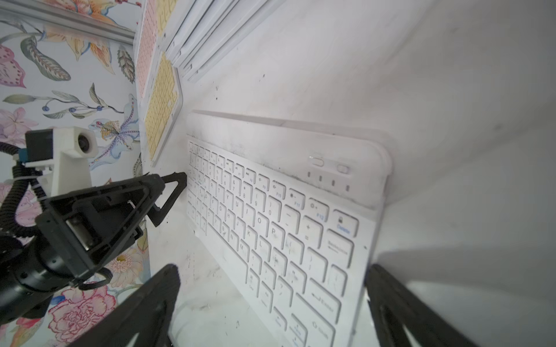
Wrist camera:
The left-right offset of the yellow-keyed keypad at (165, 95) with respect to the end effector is 0.185m to the left.
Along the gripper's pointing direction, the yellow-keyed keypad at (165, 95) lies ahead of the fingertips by 0.283m.
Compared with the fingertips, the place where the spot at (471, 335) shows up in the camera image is lower.
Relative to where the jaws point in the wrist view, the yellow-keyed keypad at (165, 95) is 0.041m up.
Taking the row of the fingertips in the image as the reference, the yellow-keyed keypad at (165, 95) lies above it.
